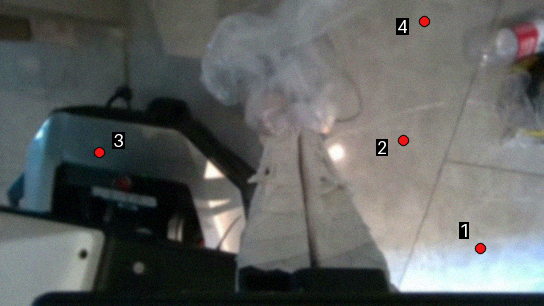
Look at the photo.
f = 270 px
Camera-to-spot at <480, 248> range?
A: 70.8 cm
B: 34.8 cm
A
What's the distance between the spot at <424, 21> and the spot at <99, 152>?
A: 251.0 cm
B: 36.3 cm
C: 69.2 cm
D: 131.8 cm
C
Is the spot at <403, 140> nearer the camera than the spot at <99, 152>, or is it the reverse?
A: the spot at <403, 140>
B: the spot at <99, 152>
B
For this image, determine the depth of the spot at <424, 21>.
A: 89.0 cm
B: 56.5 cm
B
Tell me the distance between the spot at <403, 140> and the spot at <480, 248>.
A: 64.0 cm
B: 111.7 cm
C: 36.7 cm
C
